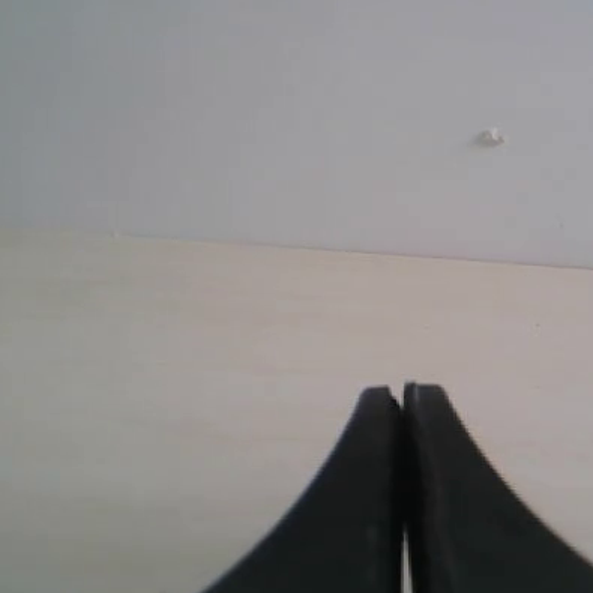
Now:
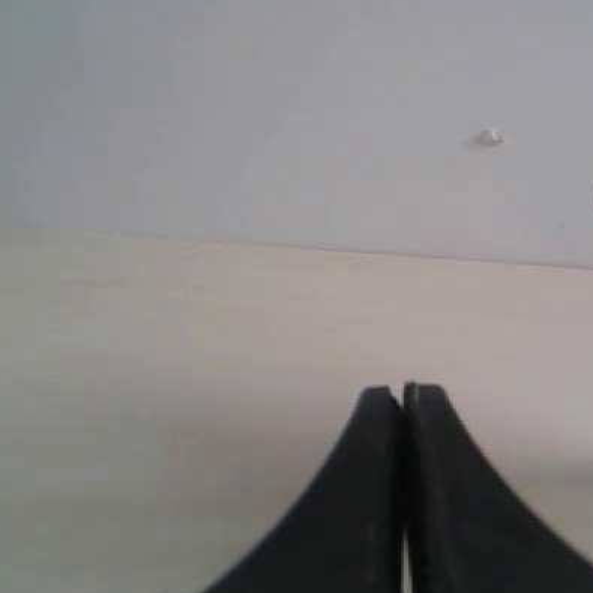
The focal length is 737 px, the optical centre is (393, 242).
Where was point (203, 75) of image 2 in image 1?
[203, 79]
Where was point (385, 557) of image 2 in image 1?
on the gripper
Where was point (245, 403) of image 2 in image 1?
[246, 405]
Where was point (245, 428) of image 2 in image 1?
[246, 431]
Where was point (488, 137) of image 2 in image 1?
[488, 137]
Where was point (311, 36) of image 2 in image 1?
[310, 39]
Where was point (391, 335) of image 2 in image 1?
[391, 337]
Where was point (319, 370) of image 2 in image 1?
[319, 372]
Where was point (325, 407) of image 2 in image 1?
[325, 409]
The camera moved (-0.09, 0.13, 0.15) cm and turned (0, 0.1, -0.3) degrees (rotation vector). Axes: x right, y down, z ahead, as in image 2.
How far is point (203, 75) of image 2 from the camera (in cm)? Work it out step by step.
Match in image 1: (203, 79)
Lens distortion: small
Without the rotation = (203, 79) rotated by (0, -0.1, 0.3) degrees = (202, 78)
Disparity in y = 78 − 75 = 3 px, too small to triangulate
Depth ≈ 62.5 cm
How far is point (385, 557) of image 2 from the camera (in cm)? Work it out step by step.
Match in image 1: it moves with the camera, so can't triangulate
Depth ≈ 7.2 cm
